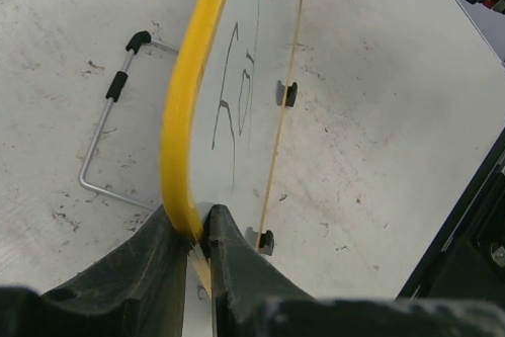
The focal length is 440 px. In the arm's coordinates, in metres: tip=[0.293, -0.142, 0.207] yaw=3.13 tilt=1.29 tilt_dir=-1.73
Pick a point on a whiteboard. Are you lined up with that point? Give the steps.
Whiteboard: pixel (192, 187)
Spot straight below the gripper: (195, 213)
Error right in the picture ≈ -0.021 m
Error up in the picture ≈ -0.006 m (measured in the arm's xy plane; from this camera angle, the point appears above the landing spot)
Picture right, in the arm's axes = (cos(yaw), sin(yaw)) = (cos(3.13), sin(3.13)) = (-1.000, 0.012)
Picture up, in the arm's axes = (-sin(yaw), cos(yaw)) = (-0.012, -1.000)
Move = error right × picture right + error up × picture up = -0.021 × (-1.000, 0.012) + (-0.006) × (-0.012, -1.000) = (0.021, 0.006) m
Target = tip + move = (0.293, -0.142) + (0.021, 0.006) = (0.314, -0.136) m
Length of the move = √(0.021² + 0.006²) = 0.022 m
Lined up (within 0.02 m)? 0.022 ≥ 0.02, so no
